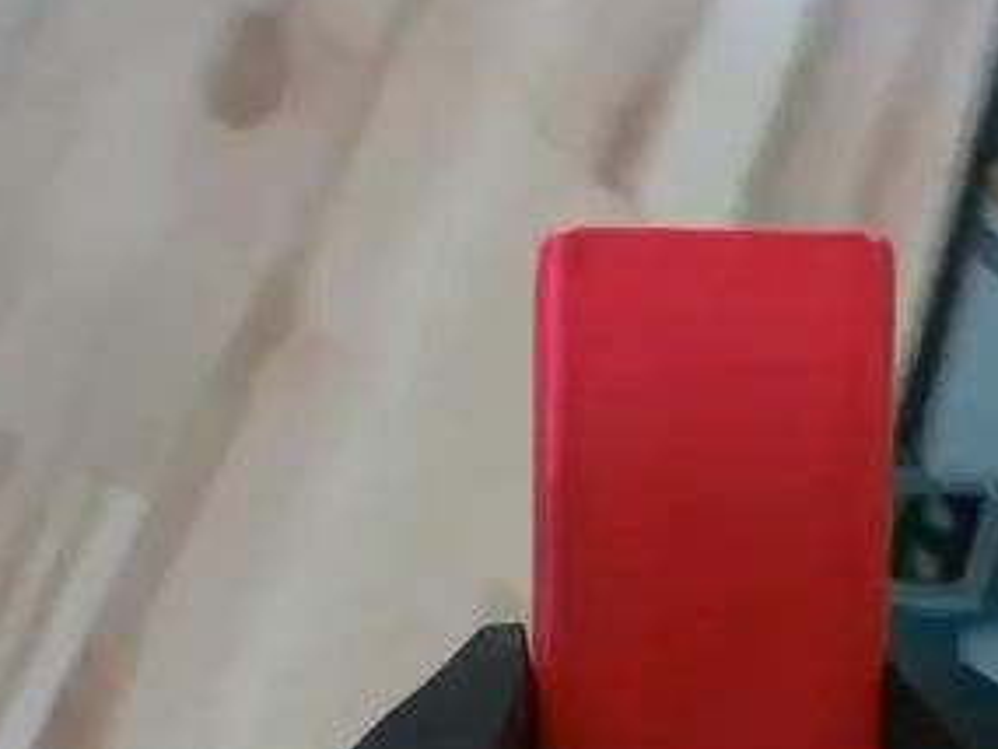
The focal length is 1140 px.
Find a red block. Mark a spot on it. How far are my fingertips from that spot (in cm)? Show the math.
Where the fingertips would meet: at (697, 689), depth ~ 11.0 cm
Red block: at (712, 327), depth ~ 9.3 cm
Ahead = object depth - fingertip depth = 9.3 - 11.0 = -1.7 cm
Right of the fingertips ~ 0.0 cm
Down from the fingertips ~ -3.2 cm
Straight-line distance = sqrt(ahead**2 + right**2 + down**2) = sqrt((-1.7)**2 + 0.0**2 + (-3.2)**2) = 3.6 cm
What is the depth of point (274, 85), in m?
0.292
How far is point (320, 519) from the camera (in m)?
0.294
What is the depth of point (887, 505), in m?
0.095
